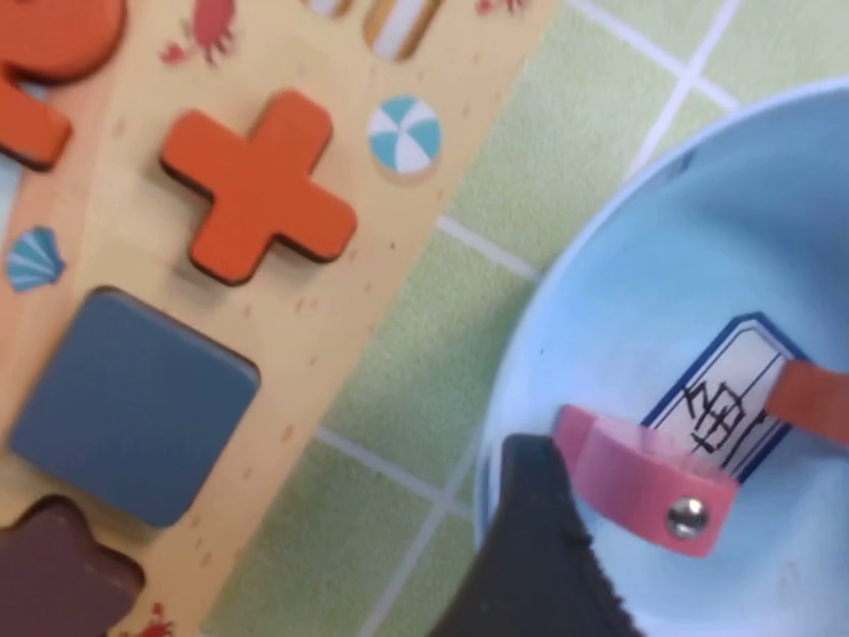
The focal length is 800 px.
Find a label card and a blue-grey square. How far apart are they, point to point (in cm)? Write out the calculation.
Label card: at (723, 402), depth ≈ 17.1 cm
Blue-grey square: at (131, 405), depth ≈ 15.4 cm
Offset across the image ≈ 11.8 cm
Depth offset = 17.1 - 15.4 = 1.7 cm
Distance = √(offset across the image² + depth offset²) = √(11.8² + 1.7²) = 11.9 cm
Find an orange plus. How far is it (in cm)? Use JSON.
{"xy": [258, 183], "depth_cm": 15.5}
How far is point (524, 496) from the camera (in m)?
0.09
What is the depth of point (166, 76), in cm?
15.6
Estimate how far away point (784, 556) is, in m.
0.18
